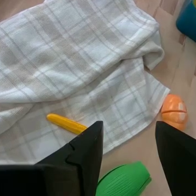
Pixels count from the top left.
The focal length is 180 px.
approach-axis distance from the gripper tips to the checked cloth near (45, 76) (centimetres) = 15.5
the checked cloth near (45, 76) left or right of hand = left
